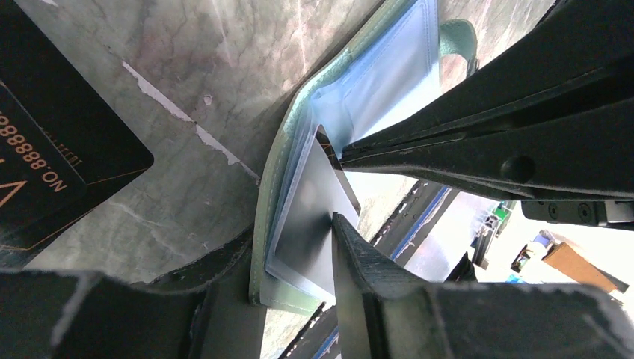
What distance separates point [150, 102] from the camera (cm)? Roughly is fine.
Roughly 9 centimeters
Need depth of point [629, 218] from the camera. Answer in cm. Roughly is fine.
Roughly 10 centimeters
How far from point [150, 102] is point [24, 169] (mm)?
Roughly 32 millimeters
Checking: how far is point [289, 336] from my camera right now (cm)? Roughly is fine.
Roughly 24 centimeters
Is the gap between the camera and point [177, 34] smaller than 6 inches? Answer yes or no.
Yes
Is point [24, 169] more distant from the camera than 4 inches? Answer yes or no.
No
